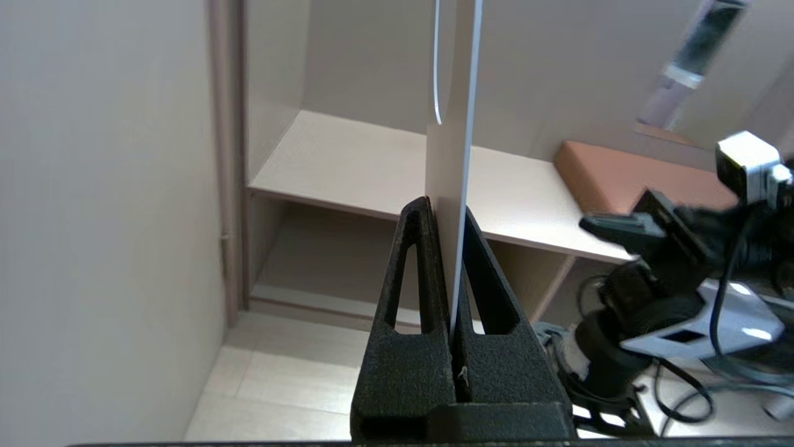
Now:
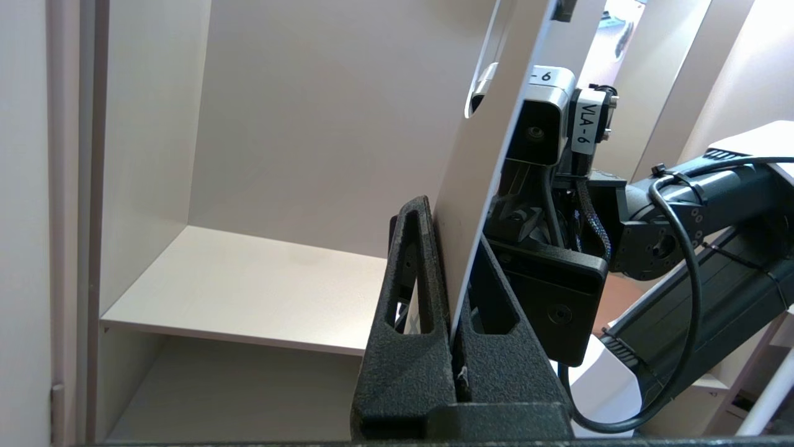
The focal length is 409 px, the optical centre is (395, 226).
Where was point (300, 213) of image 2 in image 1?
[403, 97]
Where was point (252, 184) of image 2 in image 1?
[358, 68]
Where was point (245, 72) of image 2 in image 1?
out of view
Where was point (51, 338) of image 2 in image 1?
[217, 197]
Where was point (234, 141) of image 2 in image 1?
[341, 23]
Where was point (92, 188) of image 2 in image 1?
[236, 68]
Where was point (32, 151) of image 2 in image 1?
[195, 33]
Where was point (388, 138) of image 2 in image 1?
[496, 13]
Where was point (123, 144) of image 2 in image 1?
[254, 26]
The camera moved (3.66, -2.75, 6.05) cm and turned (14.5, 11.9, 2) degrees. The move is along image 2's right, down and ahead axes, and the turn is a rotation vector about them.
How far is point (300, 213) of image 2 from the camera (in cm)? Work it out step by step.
Same point in image 1: (403, 97)
Lens distortion: small
Without the rotation = (403, 97) rotated by (-14.5, -11.9, -2) degrees = (316, 205)
Disparity in x = 316 − 300 = 16 px
Pixels from centre = 316 − 395 = -79 px
Depth = (focal length × move right − pixels from centre × move ahead) ÷ disparity = (409 × 3.66 − (-79) × 6.05) ÷ 16 = (1496.94 − (-477.95)) ÷ 16 = 1974.89 ÷ 16 = 123.4 cm
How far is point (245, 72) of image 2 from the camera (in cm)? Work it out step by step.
Same point in image 1: out of view, so can't triangulate
Depth ≈ 109.9 cm
